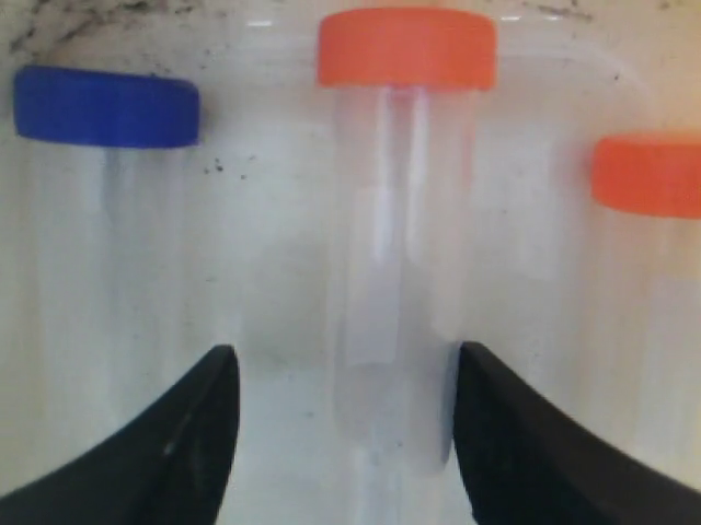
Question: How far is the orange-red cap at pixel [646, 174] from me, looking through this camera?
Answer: ~4.1 in

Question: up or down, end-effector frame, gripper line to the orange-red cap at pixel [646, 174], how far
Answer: up by 1.9 in

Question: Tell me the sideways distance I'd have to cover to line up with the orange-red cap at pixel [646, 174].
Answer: right by 2.3 in

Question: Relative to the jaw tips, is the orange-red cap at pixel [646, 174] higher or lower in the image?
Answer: higher

